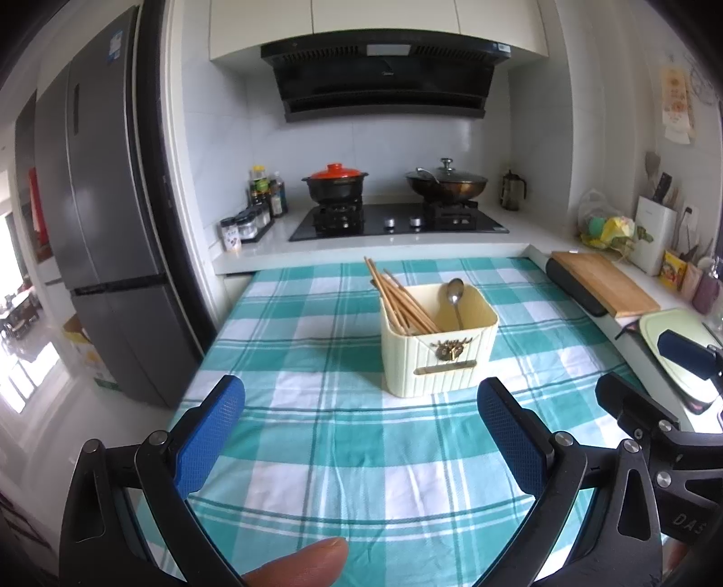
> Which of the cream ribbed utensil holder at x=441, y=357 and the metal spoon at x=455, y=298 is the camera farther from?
The metal spoon
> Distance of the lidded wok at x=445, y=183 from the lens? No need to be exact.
85 centimeters
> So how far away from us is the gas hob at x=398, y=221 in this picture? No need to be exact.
98 centimeters
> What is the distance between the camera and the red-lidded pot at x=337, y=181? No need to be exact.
92 centimeters
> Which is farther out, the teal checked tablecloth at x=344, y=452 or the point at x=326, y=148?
The point at x=326, y=148
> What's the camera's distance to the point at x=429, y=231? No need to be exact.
88 centimeters
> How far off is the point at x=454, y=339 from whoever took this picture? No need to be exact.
35 centimeters
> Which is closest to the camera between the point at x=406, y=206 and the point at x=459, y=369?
The point at x=459, y=369
